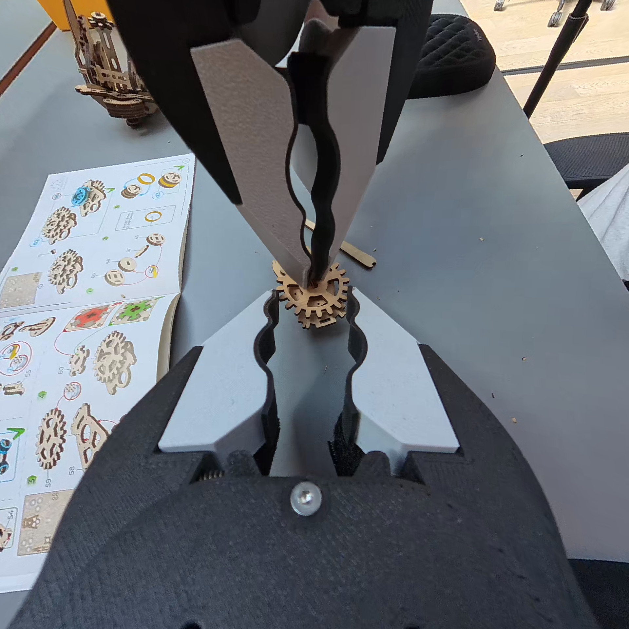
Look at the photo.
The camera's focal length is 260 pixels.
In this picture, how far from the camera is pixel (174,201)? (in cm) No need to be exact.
23 cm
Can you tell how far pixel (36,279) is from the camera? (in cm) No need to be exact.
20 cm
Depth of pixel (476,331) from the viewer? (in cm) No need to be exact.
16 cm
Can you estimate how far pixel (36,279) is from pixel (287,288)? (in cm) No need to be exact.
20 cm
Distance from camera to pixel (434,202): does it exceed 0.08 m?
yes
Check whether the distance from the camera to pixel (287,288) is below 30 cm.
yes
